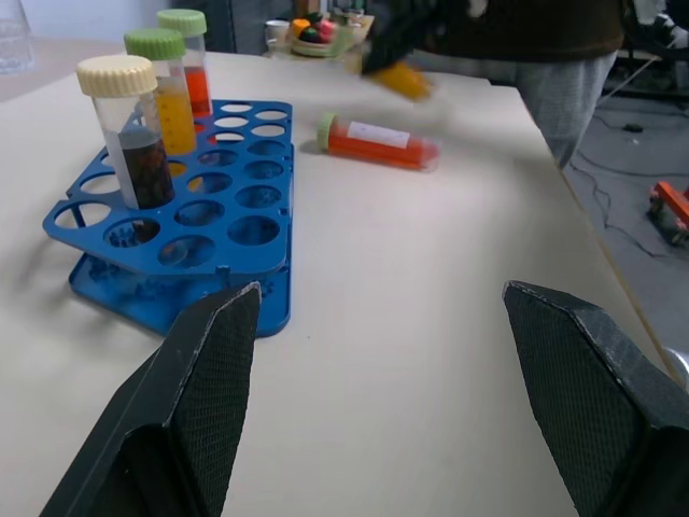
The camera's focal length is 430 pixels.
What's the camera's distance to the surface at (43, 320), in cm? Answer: roughly 23.4 centimeters
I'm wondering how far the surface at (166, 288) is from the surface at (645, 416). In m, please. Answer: roughly 0.243 meters
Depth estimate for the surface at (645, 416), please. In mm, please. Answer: roughly 57 millimeters
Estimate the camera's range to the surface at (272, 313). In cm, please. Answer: roughly 24.1 centimeters
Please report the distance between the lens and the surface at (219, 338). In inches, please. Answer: roughly 3.0 inches
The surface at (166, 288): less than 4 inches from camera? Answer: no
